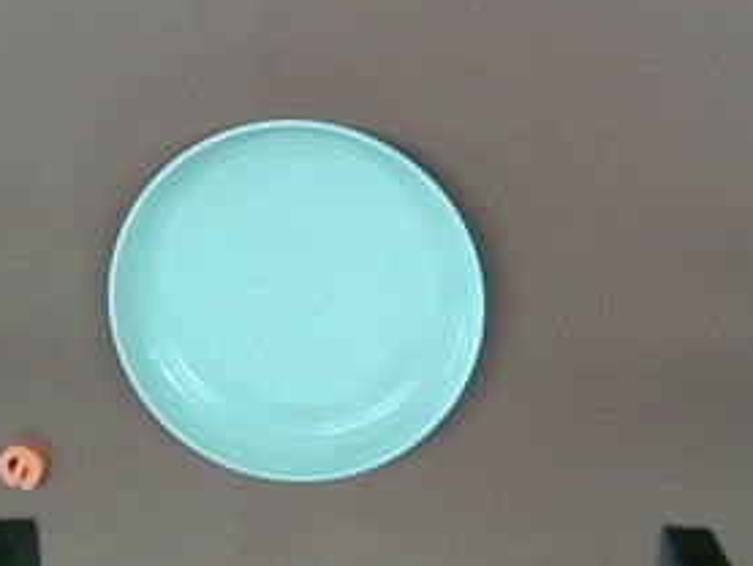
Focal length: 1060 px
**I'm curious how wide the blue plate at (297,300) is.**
Around 7.8 inches

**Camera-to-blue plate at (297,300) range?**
Around 22.7 inches

